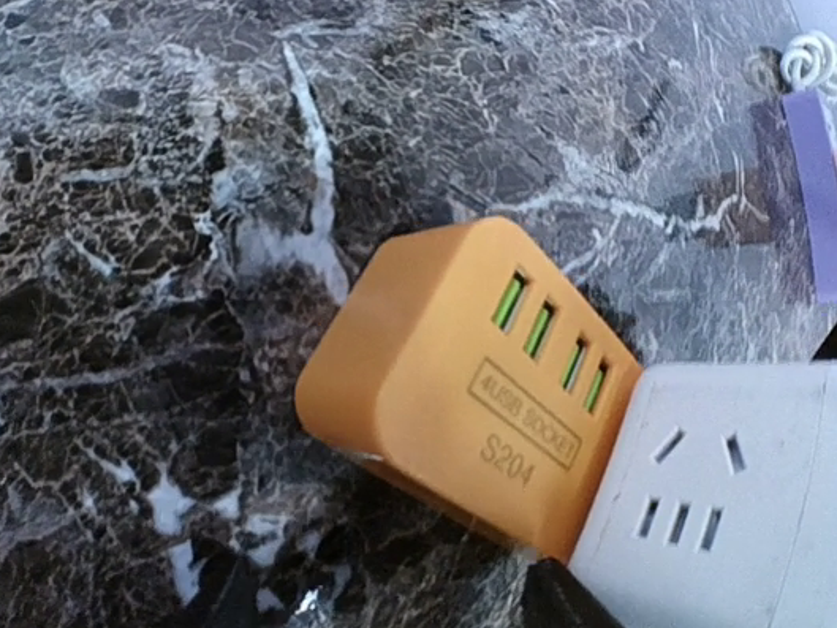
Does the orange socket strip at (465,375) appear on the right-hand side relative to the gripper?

yes

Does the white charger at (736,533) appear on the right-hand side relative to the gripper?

yes

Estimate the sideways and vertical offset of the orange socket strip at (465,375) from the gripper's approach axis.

right by 1.1 cm, up by 4.0 cm

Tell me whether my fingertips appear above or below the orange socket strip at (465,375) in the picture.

below

